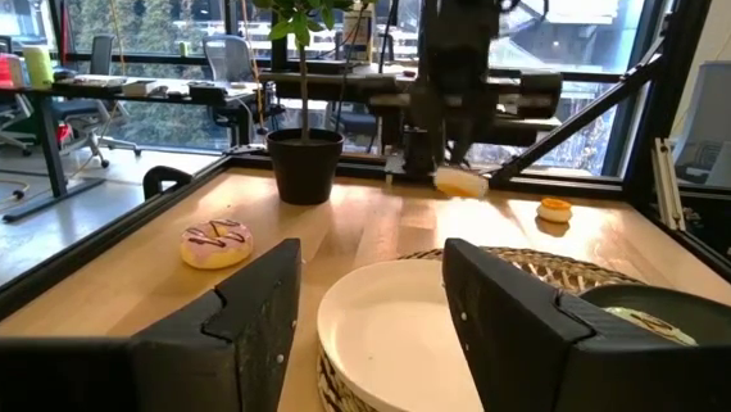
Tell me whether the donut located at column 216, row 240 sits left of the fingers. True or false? True
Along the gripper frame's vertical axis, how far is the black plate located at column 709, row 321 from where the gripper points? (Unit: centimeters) Down: 16.6 centimetres
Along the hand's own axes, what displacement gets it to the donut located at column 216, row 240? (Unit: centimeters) Left: 14.0 centimetres, down: 14.8 centimetres, forward: 29.4 centimetres
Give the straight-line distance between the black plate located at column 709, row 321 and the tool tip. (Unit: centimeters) roughly 38.6 centimetres
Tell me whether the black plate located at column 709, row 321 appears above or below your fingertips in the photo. Below
